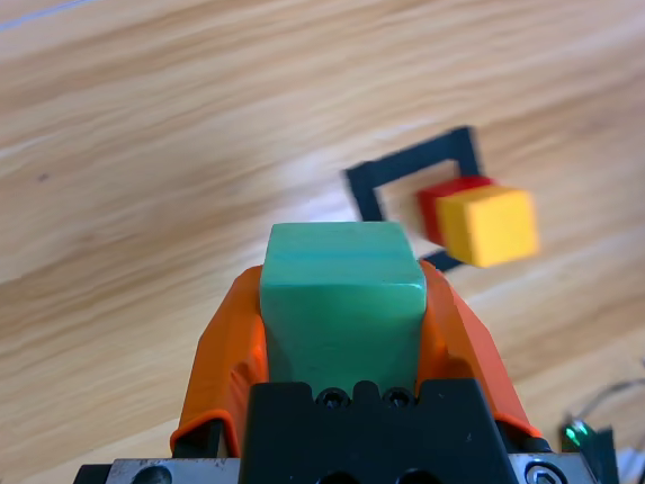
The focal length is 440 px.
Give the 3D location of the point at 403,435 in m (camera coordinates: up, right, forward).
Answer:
(-0.031, 0.013, 0.070)

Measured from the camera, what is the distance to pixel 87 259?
0.966ft

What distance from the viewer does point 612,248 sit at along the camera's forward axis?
0.375 m

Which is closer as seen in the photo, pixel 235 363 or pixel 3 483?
pixel 235 363

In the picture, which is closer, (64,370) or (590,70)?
(64,370)

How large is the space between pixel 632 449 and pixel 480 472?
47.4 centimetres

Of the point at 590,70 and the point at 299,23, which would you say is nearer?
the point at 299,23

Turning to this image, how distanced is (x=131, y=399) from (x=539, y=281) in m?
0.333

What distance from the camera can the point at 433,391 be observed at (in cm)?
7.9

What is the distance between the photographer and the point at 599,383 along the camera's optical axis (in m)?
0.397

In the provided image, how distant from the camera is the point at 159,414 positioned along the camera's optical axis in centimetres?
32.3

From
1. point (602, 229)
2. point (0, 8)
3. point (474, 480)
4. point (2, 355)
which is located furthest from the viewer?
point (602, 229)

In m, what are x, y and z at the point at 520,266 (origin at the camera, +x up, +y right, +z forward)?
(-0.020, 0.160, 0.361)

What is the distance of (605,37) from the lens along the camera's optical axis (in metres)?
0.341

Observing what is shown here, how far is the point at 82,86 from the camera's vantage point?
0.907 ft

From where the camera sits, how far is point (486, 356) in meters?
0.099

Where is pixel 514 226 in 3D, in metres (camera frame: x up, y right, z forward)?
(0.009, 0.112, 0.262)

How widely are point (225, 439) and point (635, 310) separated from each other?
0.424m

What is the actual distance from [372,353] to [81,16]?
0.916ft

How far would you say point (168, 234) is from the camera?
302 millimetres

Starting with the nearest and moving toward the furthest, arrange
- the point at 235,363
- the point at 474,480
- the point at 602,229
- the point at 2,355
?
the point at 474,480
the point at 235,363
the point at 2,355
the point at 602,229

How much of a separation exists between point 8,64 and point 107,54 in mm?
59

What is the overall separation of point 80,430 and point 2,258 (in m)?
0.136
